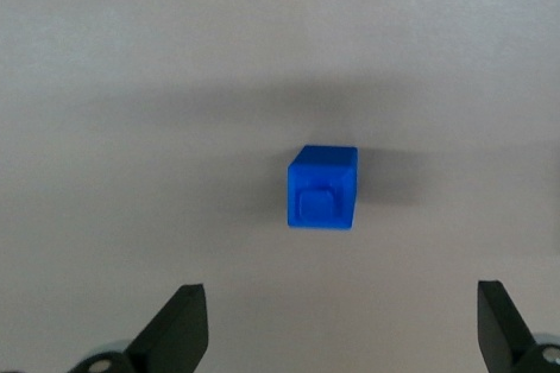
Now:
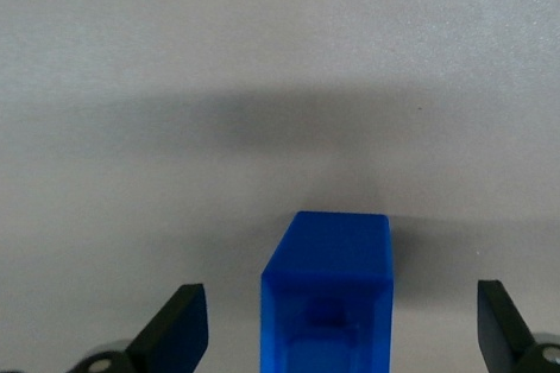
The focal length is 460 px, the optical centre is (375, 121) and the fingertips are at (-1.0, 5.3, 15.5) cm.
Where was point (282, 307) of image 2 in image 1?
[298, 181]
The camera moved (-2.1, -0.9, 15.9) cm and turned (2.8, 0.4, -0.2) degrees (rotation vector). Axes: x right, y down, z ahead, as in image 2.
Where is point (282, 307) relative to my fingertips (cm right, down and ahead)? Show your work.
Same point in image 1: (298, 181)
Lens distortion: small
Without the rotation = (298, 181) rotated by (-2.8, -0.4, 0.2) degrees = (294, 204)
Disparity in y = 204 − 307 = -103 px
Pixels from centre = 204 − 121 = 83 px
Depth = (focal length × move down − pixels from centre × move ahead) ÷ disparity = (460 × (-0.9) − 83 × 15.9) ÷ (-103) = (-414 − 1319.7) ÷ (-103) = -1733.7 ÷ (-103) = 16.8 cm
Right of the camera = (x − centre x) × depth ÷ focal length = (282 − 375) × 16.8 ÷ 460 = -3.4 cm
Down from the camera = (y − centre y) × depth ÷ focal length = (307 − 121) × 16.8 ÷ 460 = 6.8 cm
From the fingertips = (right, down, depth) − fingertips = (-3.4, 6.8, 16.8) − (-1.0, 5.3, 15.5) = (-2.4, 1.5, 1.3) cm
Is that point where the fingertips would close? maybe
